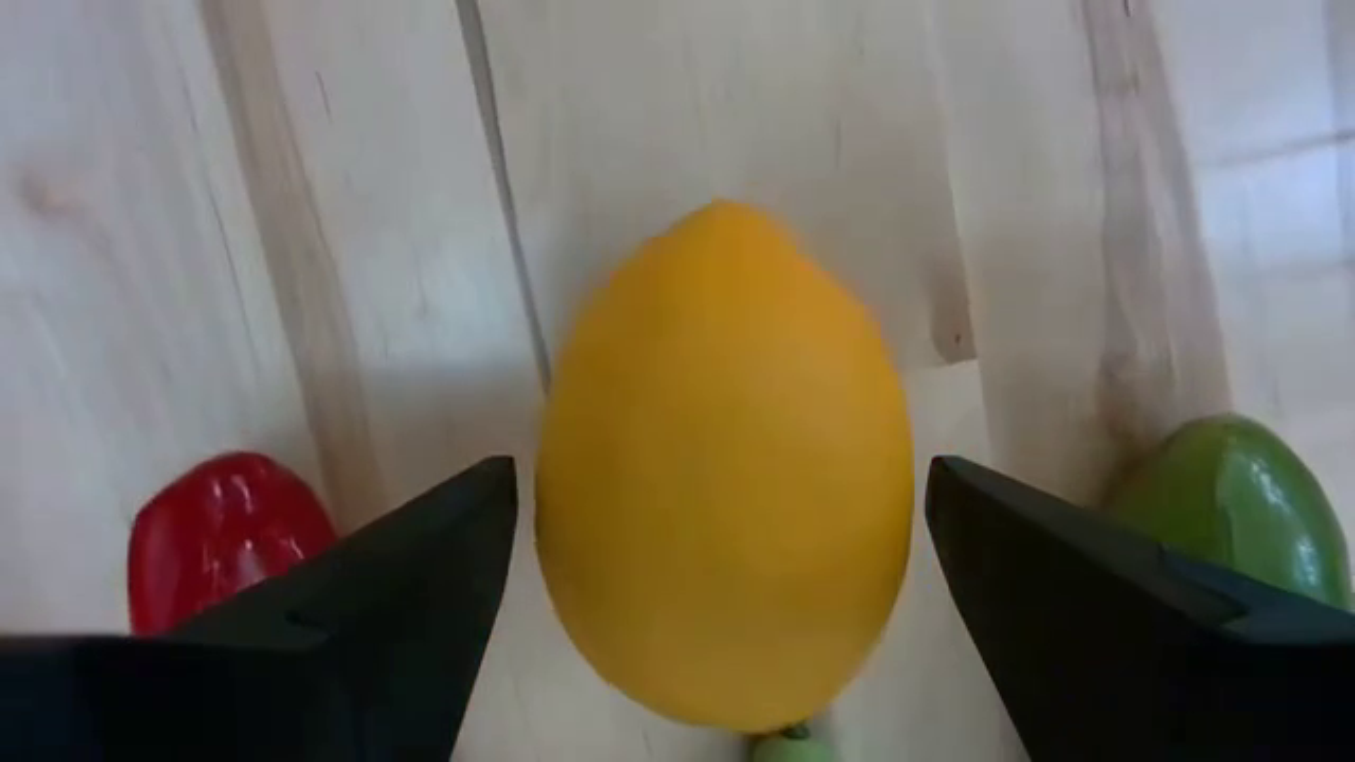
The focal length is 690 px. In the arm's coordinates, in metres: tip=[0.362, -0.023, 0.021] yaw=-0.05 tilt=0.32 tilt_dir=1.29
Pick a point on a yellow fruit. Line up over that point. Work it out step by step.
Yellow fruit: at (727, 462)
Spot straight below the gripper: (738, 492)
Error right in the image ≈ -0.005 m
Error up in the image ≈ 0.009 m
Image right, in the arm's axes = (cos(yaw), sin(yaw)) = (cos(-0.05), sin(-0.05)) = (0.999, -0.050)
Image up, in the arm's axes = (-sin(yaw), cos(yaw)) = (0.050, 0.999)
Move = error right × image right + error up × image up = -0.005 × (0.999, -0.050) + 0.009 × (0.050, 0.999) = (-0.005, 0.009) m
New position = tip + move = (0.362, -0.023) + (-0.005, 0.009) = (0.357, -0.014) m
Distance to move = √((-0.005)² + 0.009²) = 0.010 m
Lined up to begin with (within 0.02 m)? 0.010 < 0.02, so yes
